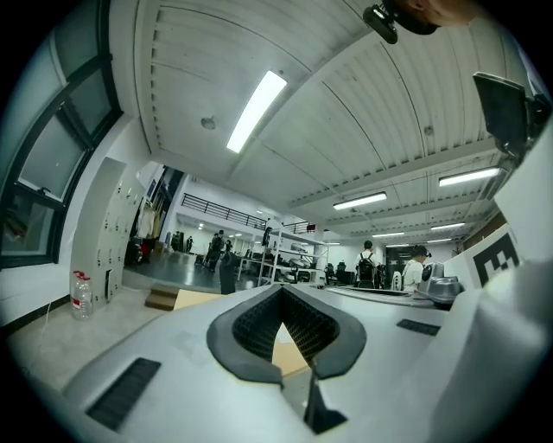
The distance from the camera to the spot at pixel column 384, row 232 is 427.2 cm.
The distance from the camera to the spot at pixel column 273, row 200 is 348.3 cm.
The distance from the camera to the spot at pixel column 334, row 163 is 199.0 cm.
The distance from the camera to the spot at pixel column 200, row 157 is 225.6 cm.
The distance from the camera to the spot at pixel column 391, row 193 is 233.0 cm.
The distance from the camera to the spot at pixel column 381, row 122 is 109.9 cm.
